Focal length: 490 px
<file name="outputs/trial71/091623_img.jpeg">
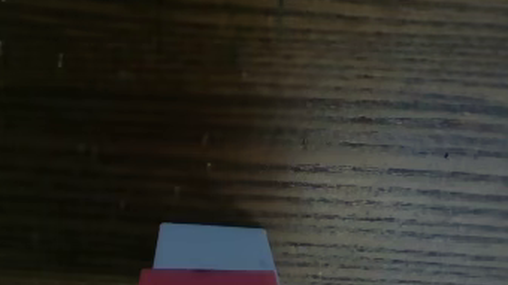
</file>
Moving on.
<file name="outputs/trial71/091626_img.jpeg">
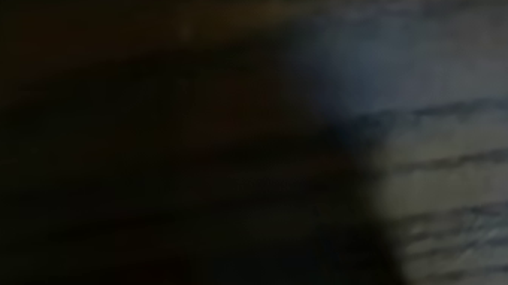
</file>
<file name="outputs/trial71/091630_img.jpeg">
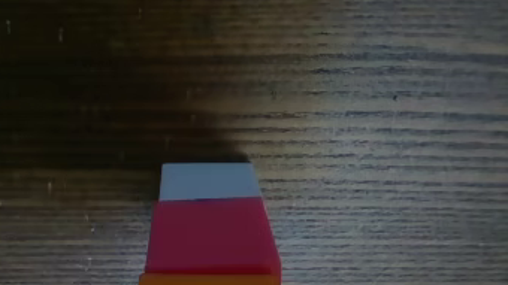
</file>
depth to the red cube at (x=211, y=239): 99 millimeters
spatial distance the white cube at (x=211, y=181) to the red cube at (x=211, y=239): 29 millimeters
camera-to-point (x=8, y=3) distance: 116 millimeters
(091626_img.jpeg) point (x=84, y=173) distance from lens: 83 millimeters
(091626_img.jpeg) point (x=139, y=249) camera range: 88 millimeters
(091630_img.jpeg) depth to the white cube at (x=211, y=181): 126 millimeters
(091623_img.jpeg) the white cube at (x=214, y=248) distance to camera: 103 millimeters
